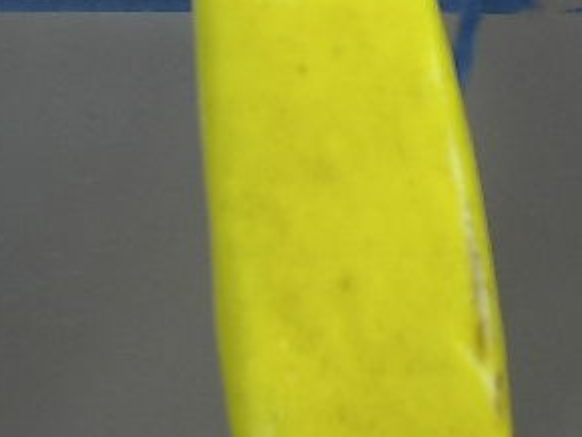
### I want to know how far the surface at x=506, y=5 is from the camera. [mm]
Estimated at 358 mm.

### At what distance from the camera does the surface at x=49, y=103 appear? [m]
0.517 m from the camera.

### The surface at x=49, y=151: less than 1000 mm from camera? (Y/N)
Y

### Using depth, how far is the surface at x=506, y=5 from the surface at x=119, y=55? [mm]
My estimate is 219 mm.

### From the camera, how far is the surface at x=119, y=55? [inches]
About 19.3 in.

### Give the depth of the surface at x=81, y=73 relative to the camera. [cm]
50.6 cm or so.

